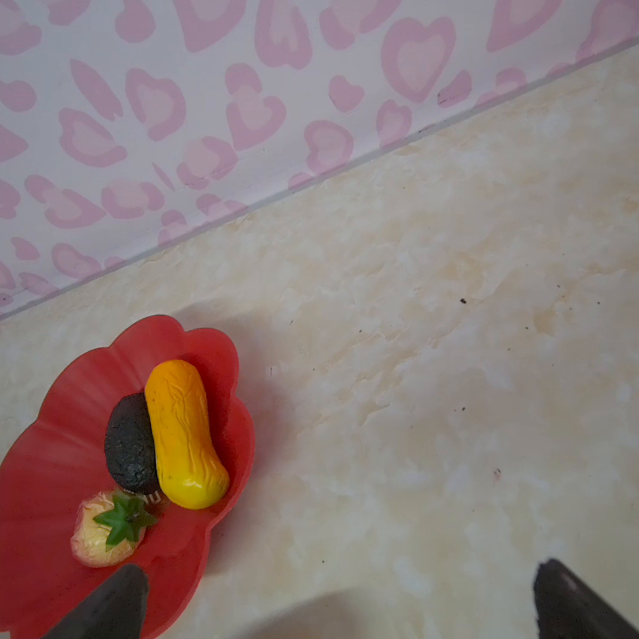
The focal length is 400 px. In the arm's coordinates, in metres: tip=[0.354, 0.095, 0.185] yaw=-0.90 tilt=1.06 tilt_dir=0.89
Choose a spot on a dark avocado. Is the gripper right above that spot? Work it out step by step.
Dark avocado: pixel (130, 450)
Where the gripper would land: (446, 605)
Error right in the image ≈ -0.218 m
Error up in the image ≈ 0.102 m
Image right, in the arm's axes = (cos(yaw), sin(yaw)) = (cos(-0.90), sin(-0.90)) = (0.622, -0.783)
Image up, in the arm's axes = (-sin(yaw), cos(yaw)) = (0.783, 0.622)
Move = error right × image right + error up × image up = -0.218 × (0.622, -0.783) + 0.102 × (0.783, 0.622) = (-0.056, 0.234) m
Target = tip + move = (0.354, 0.095) + (-0.056, 0.234) = (0.298, 0.329) m
Length of the move = √((-0.056)² + 0.234²) = 0.241 m
Lined up (within 0.02 m)? 0.241 ≥ 0.02, so no
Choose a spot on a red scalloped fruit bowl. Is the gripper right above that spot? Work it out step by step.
Red scalloped fruit bowl: pixel (35, 582)
Where the gripper would land: (446, 605)
Error right in the image ≈ -0.306 m
Error up in the image ≈ 0.021 m
Image right, in the arm's axes = (cos(yaw), sin(yaw)) = (cos(-0.90), sin(-0.90)) = (0.622, -0.783)
Image up, in the arm's axes = (-sin(yaw), cos(yaw)) = (0.783, 0.622)
Move = error right × image right + error up × image up = -0.306 × (0.622, -0.783) + 0.021 × (0.783, 0.622) = (-0.174, 0.253) m
Target = tip + move = (0.354, 0.095) + (-0.174, 0.253) = (0.180, 0.348) m
Length of the move = √((-0.174)² + 0.253²) = 0.307 m
Lined up (within 0.02 m)? 0.307 ≥ 0.02, so no
